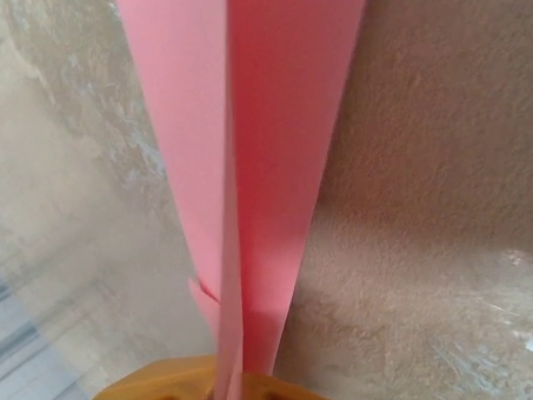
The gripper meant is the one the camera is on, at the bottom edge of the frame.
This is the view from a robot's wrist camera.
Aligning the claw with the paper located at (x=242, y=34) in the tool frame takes 0.1 in to the right and 2.6 in up.
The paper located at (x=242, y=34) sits 2.8 in from the gripper's fingertips.
